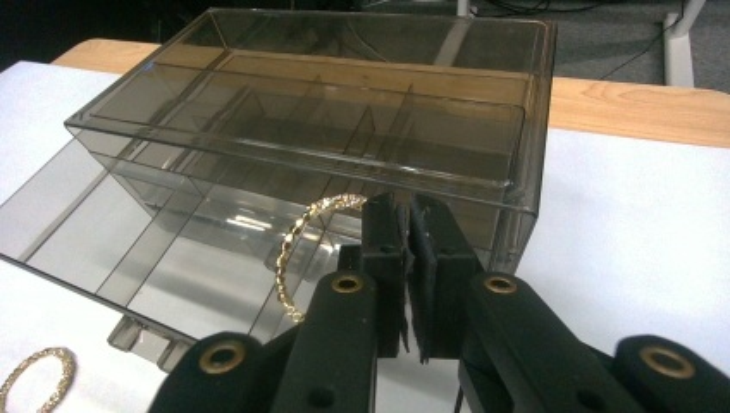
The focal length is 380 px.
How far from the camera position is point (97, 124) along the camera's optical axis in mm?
194

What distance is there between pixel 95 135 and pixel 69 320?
133mm

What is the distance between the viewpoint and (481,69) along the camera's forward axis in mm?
228

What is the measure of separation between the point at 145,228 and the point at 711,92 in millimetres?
471

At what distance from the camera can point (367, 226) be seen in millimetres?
89

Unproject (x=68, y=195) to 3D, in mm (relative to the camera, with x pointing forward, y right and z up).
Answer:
(199, -159, 6)

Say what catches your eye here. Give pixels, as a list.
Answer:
- gold bracelet (302,240)
- smoky clear plastic box (345,104)

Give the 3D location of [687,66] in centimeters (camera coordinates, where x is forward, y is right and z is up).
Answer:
(110.3, 95.9, 41.5)

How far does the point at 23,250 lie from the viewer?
183mm

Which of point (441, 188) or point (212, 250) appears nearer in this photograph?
point (441, 188)

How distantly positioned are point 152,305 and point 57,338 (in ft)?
0.201

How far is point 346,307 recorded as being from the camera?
0.065 meters

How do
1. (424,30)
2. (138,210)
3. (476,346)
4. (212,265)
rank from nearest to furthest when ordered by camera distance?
1. (476,346)
2. (424,30)
3. (212,265)
4. (138,210)

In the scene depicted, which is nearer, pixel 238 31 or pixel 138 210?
pixel 238 31

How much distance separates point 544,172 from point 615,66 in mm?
1219

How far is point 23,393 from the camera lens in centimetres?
21.8

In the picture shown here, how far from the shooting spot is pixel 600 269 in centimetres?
21.7

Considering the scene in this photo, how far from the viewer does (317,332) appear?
58 millimetres
